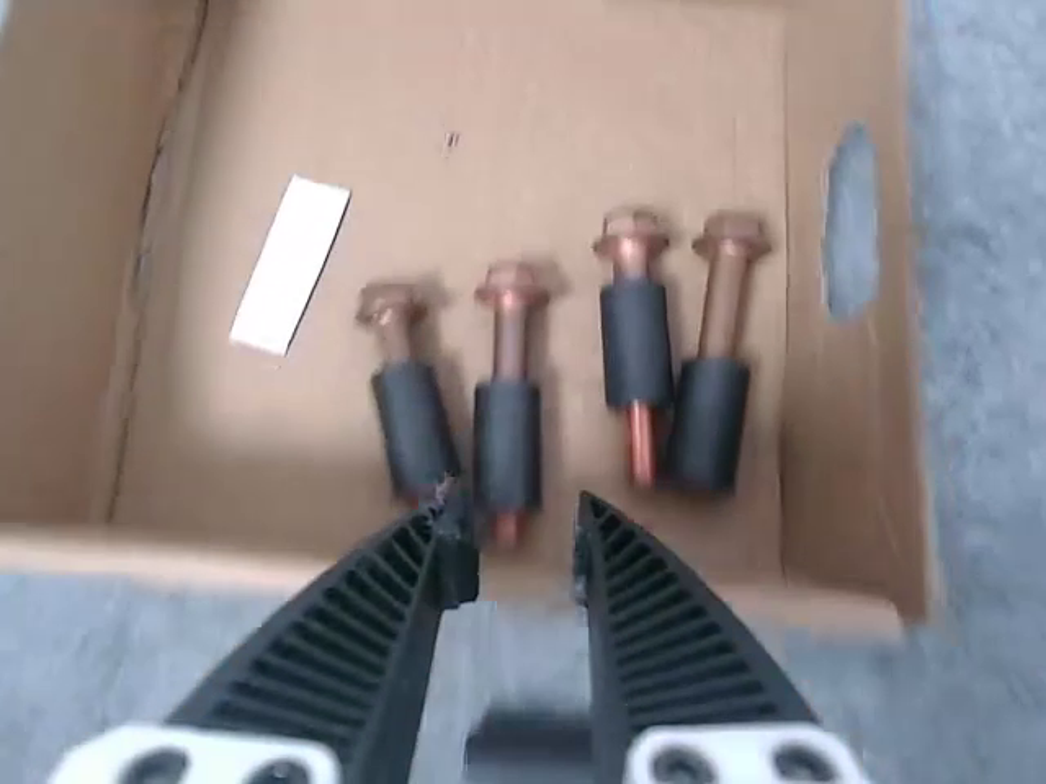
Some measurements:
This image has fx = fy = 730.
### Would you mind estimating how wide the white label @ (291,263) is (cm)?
The white label @ (291,263) is roughly 1.9cm across.

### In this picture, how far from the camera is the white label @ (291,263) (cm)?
The distance between the lens and the white label @ (291,263) is 21.4cm.

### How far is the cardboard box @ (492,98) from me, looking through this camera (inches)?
The cardboard box @ (492,98) sits 8.9in from the camera.

